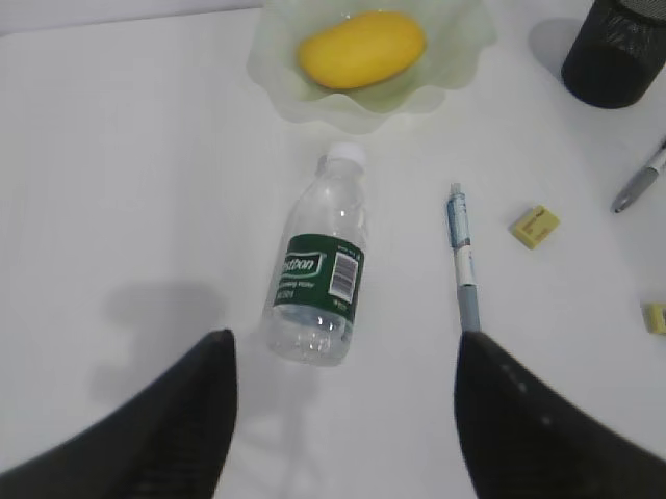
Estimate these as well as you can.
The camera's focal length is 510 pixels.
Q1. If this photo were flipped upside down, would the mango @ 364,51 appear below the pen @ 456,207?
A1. yes

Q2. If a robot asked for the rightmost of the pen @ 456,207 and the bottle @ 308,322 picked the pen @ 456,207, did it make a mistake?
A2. no

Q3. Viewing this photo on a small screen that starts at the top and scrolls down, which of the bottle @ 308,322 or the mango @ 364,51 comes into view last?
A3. the bottle

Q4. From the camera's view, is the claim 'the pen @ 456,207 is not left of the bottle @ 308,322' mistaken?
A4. no

